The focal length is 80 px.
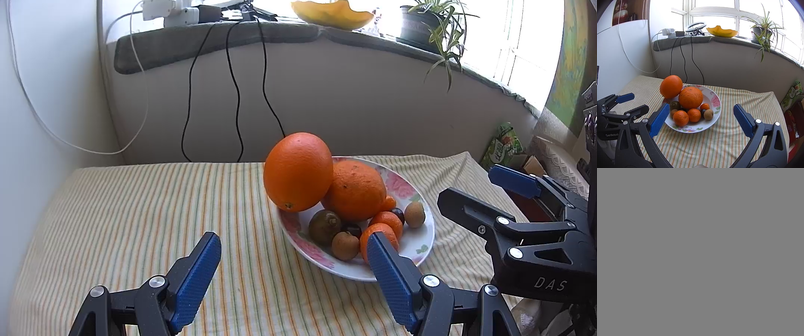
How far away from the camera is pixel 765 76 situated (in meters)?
0.38

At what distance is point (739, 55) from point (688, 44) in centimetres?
28.4

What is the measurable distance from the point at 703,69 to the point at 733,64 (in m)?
0.18

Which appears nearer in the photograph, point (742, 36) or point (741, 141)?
point (741, 141)

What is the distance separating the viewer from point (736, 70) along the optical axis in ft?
1.39

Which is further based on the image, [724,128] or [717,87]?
[717,87]

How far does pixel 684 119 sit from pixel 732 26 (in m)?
1.22

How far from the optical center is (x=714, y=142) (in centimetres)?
15.0

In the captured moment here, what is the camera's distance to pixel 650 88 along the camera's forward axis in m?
0.32

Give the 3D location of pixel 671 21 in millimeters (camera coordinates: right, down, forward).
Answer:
(-301, -612, 590)

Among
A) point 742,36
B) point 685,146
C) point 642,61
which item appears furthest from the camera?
point 742,36

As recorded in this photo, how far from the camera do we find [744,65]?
0.39m

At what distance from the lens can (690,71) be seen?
49.4cm

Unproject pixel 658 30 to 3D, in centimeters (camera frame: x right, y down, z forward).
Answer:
(-35.3, -42.6, 49.2)

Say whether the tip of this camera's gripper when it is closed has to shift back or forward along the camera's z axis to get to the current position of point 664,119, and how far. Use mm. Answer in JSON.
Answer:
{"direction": "back", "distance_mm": 41}

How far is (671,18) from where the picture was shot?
0.63 metres

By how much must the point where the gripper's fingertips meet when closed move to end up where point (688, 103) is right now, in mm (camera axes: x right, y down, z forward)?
(-33, 20, 68)

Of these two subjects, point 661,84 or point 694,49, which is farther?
point 694,49

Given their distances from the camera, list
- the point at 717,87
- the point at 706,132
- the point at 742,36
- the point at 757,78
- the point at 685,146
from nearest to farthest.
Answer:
the point at 685,146 → the point at 706,132 → the point at 717,87 → the point at 757,78 → the point at 742,36

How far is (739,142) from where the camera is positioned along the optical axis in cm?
13.9

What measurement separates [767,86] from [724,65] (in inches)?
13.74

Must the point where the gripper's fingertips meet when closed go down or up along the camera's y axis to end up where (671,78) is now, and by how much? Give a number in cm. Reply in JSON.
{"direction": "up", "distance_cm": 4.5}

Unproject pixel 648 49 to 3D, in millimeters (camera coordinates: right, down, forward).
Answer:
(-400, -242, 473)

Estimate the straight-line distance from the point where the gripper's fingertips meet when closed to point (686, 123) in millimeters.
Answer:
81

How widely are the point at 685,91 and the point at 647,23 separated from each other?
1.961 ft

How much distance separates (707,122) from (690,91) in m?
0.10

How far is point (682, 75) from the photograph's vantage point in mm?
517
